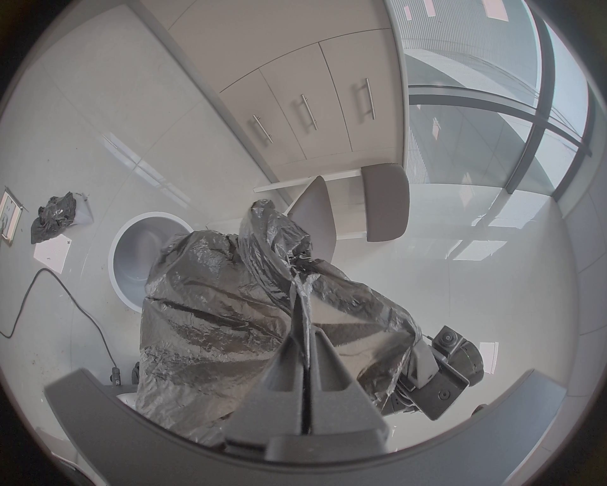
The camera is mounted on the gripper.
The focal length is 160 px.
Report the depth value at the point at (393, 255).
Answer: 114.0 cm
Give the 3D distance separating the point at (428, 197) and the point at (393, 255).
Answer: 65.2 cm
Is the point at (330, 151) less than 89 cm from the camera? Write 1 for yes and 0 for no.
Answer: 1
